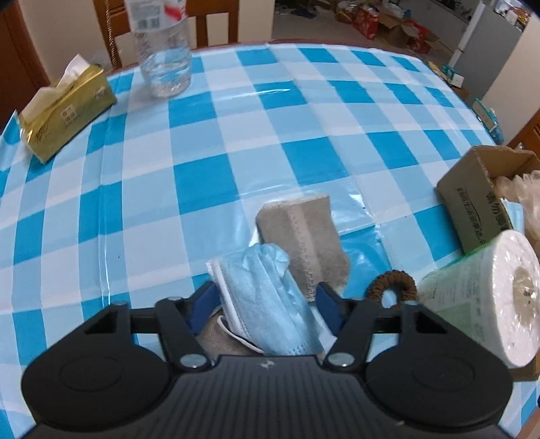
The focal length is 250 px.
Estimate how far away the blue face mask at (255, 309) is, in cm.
14.7
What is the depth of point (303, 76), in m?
0.312
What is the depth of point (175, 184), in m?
0.223
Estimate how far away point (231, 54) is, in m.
0.330
